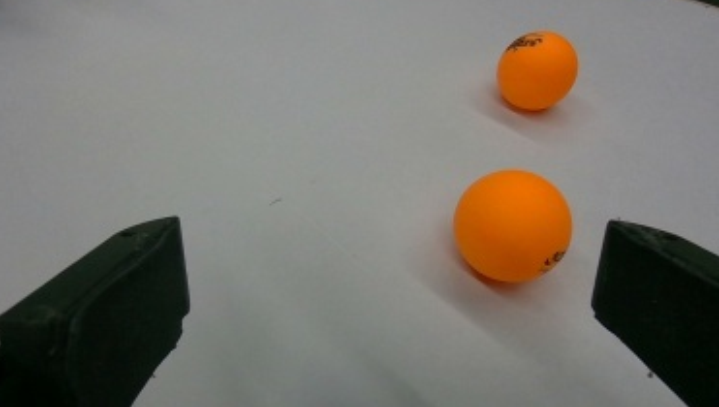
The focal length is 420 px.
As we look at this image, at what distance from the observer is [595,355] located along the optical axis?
0.142 m

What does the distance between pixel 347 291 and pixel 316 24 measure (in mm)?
204

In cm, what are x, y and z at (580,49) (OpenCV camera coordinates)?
(15.0, -10.4, 28.7)

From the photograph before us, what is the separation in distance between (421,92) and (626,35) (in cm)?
18.0

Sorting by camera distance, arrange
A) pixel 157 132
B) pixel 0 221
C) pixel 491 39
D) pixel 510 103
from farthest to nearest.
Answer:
pixel 491 39
pixel 510 103
pixel 157 132
pixel 0 221

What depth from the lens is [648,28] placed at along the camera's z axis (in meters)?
0.315

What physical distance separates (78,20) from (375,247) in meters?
0.254

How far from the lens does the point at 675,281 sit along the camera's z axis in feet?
0.241

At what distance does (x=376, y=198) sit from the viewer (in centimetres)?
18.3

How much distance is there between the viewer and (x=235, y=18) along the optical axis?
0.283 metres

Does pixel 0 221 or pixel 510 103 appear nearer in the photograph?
pixel 0 221

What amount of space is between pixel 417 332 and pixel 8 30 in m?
0.301

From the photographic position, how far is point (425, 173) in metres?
0.196

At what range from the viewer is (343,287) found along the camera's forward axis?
15.3 centimetres

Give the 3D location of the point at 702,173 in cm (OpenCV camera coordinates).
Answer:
(17.0, -1.5, 20.9)

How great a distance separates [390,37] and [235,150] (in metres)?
0.142

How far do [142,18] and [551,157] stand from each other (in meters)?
0.267

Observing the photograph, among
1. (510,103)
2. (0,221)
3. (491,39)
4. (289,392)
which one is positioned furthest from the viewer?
(491,39)

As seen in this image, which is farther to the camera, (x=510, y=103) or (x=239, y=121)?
(x=510, y=103)

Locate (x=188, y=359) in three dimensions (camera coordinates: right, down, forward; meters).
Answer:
(-0.054, 0.049, 0.131)

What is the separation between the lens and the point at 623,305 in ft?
0.276

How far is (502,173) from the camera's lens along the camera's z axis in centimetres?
15.0

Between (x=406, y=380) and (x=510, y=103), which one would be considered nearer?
(x=406, y=380)
